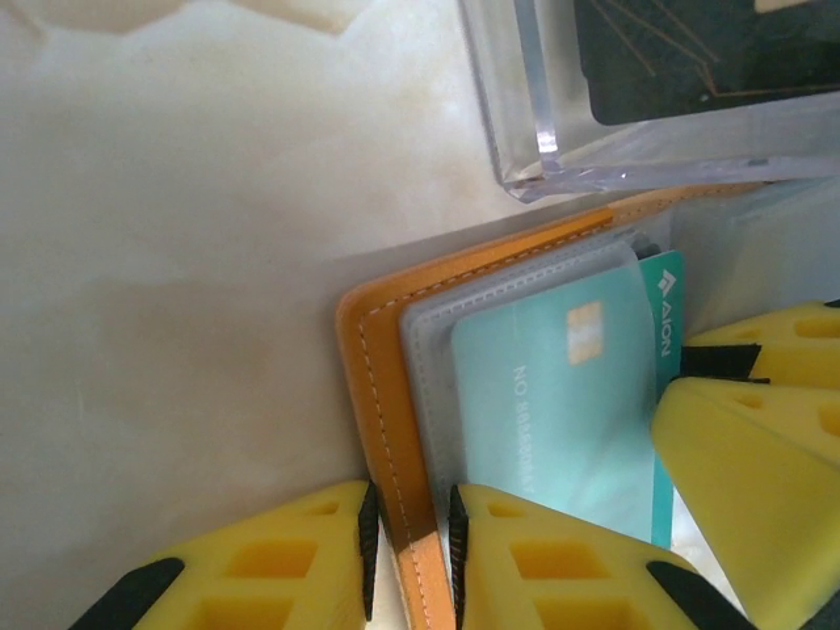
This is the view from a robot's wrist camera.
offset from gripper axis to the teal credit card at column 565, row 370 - 3 cm to the right, 2 cm up
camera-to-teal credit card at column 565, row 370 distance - 10 cm
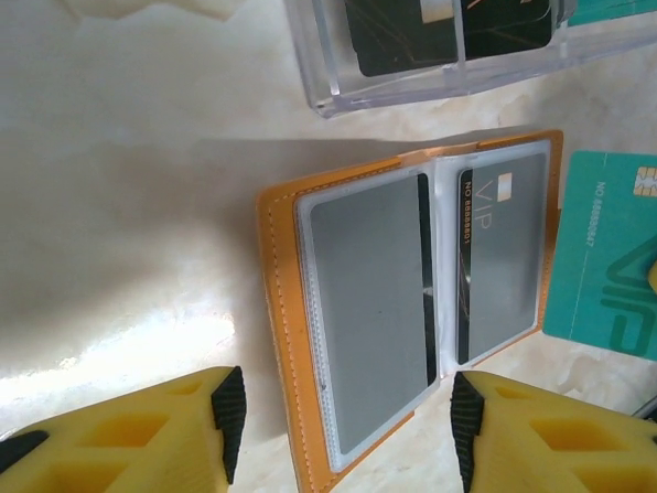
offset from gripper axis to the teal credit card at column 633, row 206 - 11 cm to the right, 1 cm up
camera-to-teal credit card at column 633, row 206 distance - 17 cm
